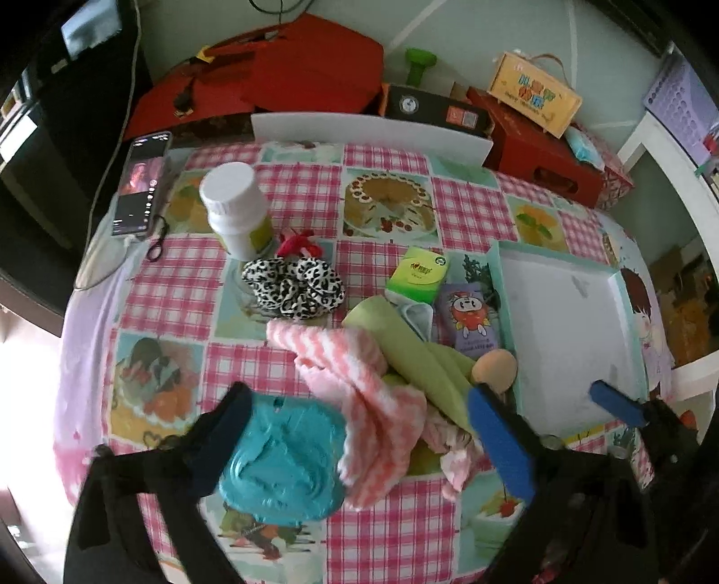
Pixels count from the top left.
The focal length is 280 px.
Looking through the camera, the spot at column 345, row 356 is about 6.8 inches away.
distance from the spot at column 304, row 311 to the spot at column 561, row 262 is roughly 13.8 inches
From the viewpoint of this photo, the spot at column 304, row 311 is 9.9 inches away.
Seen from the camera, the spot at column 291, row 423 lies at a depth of 5.9 inches.
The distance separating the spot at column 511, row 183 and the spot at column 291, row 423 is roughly 18.3 inches.
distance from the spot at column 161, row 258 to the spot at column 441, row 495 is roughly 15.7 inches
